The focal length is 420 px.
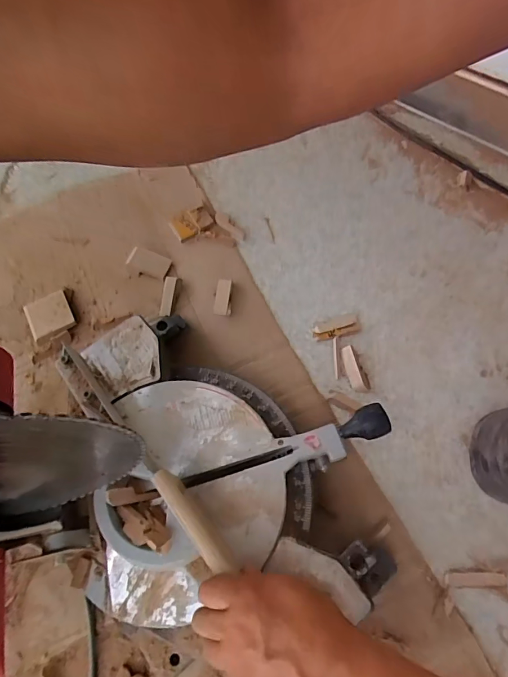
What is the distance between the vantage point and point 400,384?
1.941 feet

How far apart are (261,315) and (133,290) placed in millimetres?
214

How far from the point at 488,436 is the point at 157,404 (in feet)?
1.334

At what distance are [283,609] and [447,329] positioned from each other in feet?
1.500

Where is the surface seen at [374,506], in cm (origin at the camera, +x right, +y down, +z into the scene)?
(14.9, 20.9, 52.0)

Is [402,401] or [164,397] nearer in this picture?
[164,397]

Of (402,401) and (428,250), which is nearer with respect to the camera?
(402,401)

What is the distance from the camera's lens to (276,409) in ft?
1.750

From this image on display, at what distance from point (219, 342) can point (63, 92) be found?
464 millimetres

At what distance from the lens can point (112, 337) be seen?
0.560 meters

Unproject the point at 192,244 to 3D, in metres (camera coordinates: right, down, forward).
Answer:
(-0.106, -0.161, 0.717)

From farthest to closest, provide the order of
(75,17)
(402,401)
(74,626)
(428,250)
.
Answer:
(428,250)
(402,401)
(74,626)
(75,17)

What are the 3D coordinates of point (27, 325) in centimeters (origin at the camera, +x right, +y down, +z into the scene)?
(-35.1, -2.0, 64.8)

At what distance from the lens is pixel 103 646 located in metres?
0.476

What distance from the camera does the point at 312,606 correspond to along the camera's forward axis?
0.335 meters

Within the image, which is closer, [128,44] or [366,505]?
[128,44]

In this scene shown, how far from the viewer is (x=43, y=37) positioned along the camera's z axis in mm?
168

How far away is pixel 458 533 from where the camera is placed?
0.503m

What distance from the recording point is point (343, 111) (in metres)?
0.236

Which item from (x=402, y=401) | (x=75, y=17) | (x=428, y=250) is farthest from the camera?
(x=428, y=250)

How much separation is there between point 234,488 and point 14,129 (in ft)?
1.286

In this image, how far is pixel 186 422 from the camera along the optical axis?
1.653 feet

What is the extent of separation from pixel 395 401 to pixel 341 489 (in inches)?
5.66
